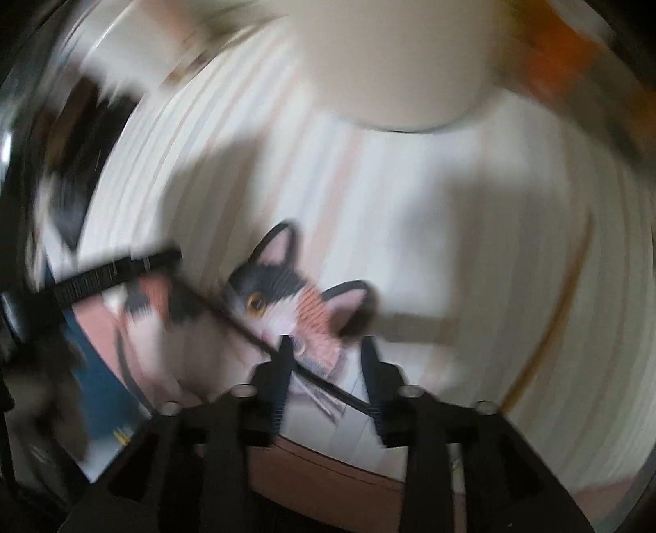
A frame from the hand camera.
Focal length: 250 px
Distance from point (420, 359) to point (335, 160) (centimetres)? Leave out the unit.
15.3
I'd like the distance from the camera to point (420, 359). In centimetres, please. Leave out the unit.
14.9
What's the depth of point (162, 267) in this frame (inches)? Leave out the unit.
6.7
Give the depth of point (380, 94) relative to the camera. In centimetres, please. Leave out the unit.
13.0
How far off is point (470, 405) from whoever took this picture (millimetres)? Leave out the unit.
135
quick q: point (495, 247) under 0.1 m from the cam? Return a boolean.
False
